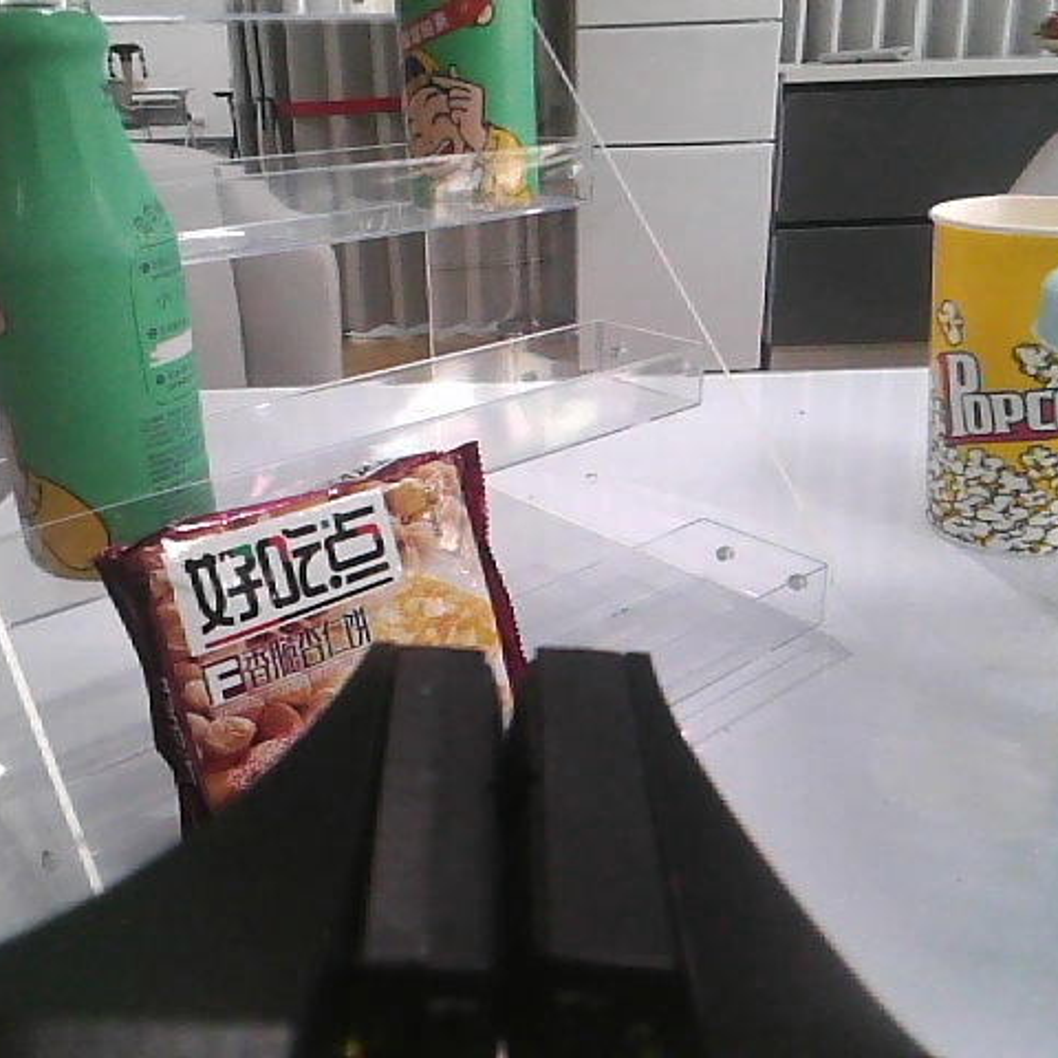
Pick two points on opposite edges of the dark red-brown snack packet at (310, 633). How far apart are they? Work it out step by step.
Real size ≈ 13.3 cm
Edge pixels: (149, 686), (499, 573)
Apparent size = √((499 − 149)² + (686 − 573)²) = 368 px
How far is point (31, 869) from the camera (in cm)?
38.2
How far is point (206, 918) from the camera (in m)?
0.07
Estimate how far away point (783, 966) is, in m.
0.07
